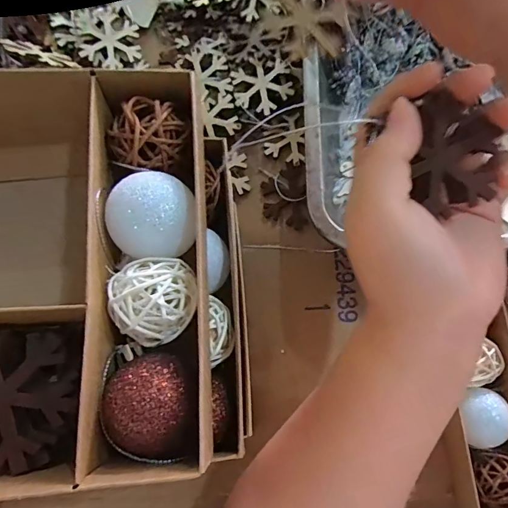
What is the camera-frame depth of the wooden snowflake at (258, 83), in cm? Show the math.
Edge pixels: (232, 84), (292, 84)
Actual span across the line of sight ≈ 5.1 cm
Apparent span = 292 - 232 = 60 px
Focal length ≈ 410 px
Distance = focal length * actual span / apparent span = 410 * 5.1 / 60 = 34.9 cm
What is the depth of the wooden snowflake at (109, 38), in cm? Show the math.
Edge pixels: (77, 47), (140, 47)
Actual span across the line of sight ≈ 5.7 cm
Apparent span = 140 - 77 = 63 px
Distance = focal length * actual span / apparent span = 410 * 5.7 / 63 = 37.1 cm
